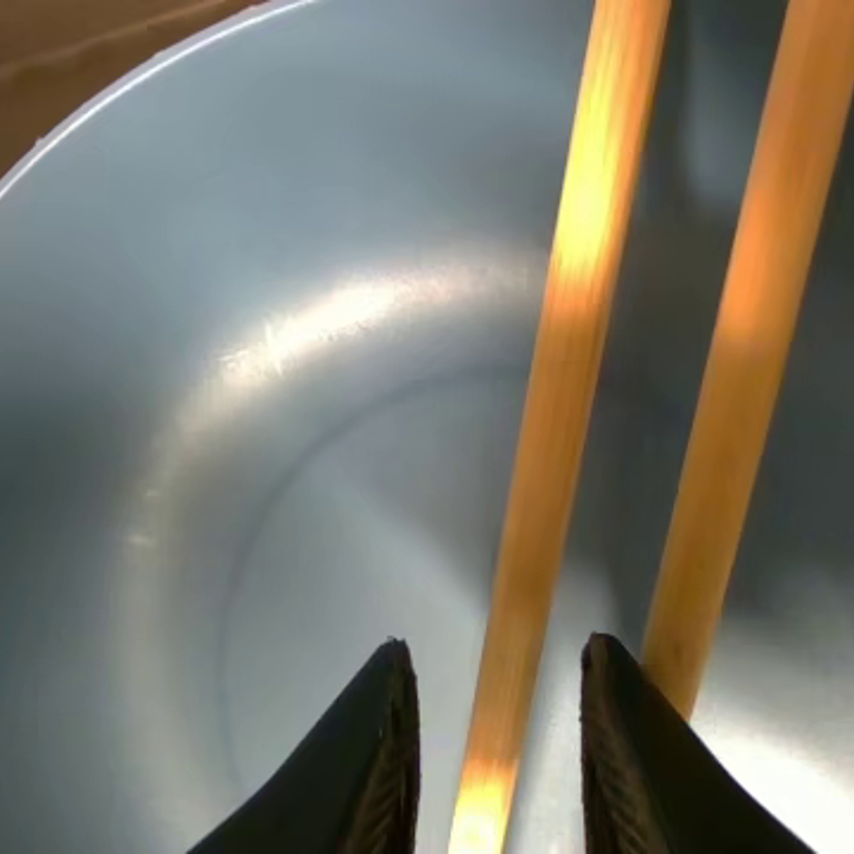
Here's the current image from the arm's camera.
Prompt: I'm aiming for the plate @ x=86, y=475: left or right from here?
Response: Should be left.

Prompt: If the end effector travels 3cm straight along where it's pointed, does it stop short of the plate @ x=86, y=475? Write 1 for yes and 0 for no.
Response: 1

